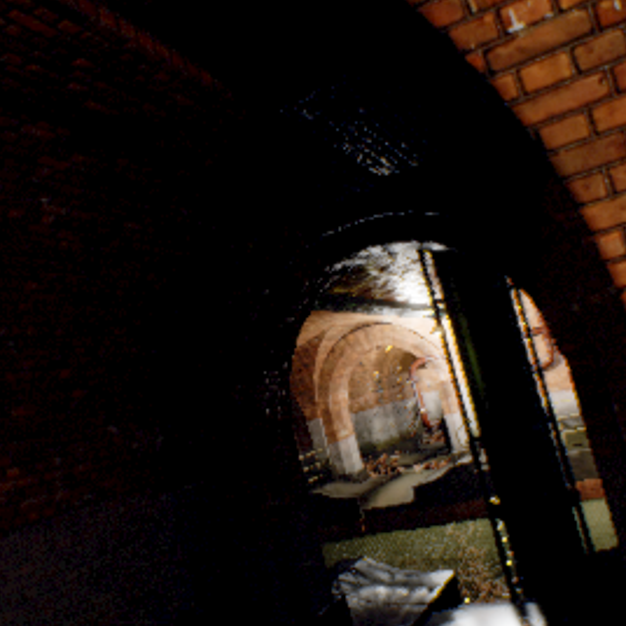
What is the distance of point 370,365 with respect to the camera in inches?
1123

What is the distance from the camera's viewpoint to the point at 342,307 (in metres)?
14.3

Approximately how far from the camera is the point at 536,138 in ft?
7.76

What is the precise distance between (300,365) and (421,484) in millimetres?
5502

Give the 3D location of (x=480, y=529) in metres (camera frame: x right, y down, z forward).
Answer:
(4.32, 5.73, 19.90)

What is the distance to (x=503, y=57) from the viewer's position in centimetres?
231

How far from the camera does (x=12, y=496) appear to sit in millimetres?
5600

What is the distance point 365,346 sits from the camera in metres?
23.6

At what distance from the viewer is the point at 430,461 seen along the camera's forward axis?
27.2 meters

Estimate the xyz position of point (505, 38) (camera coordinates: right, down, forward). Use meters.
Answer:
(0.57, -0.82, 2.29)

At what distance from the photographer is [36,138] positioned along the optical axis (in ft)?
15.3

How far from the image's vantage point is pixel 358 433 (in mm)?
29066

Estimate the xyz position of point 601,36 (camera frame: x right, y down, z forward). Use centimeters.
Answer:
(82, -79, 223)
